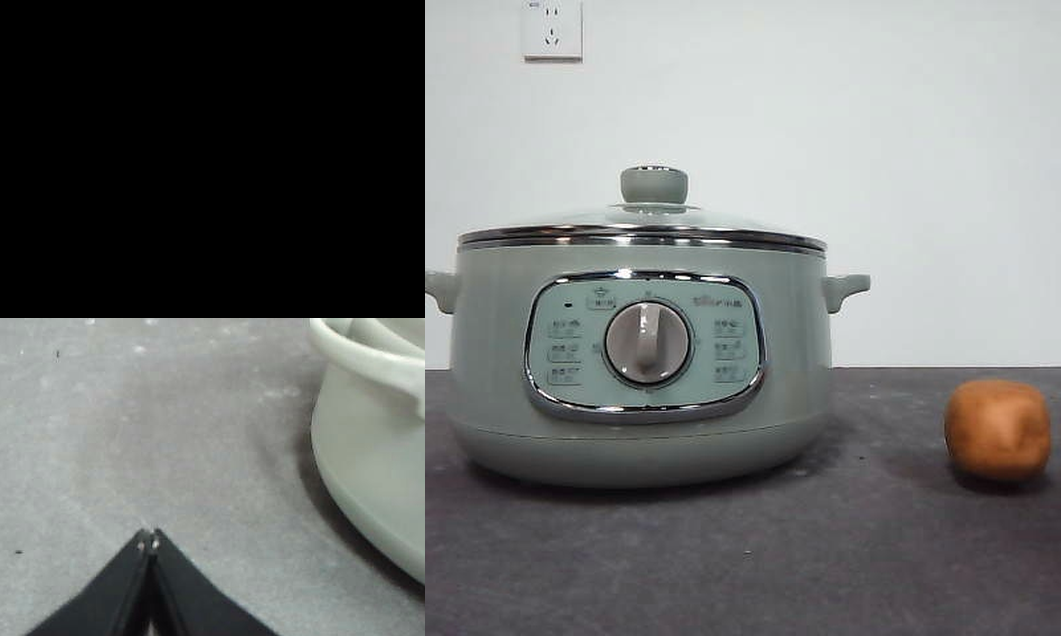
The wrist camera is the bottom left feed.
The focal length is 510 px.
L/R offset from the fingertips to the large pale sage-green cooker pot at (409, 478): right by 114 mm
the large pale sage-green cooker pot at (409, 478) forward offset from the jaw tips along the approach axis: 89 mm
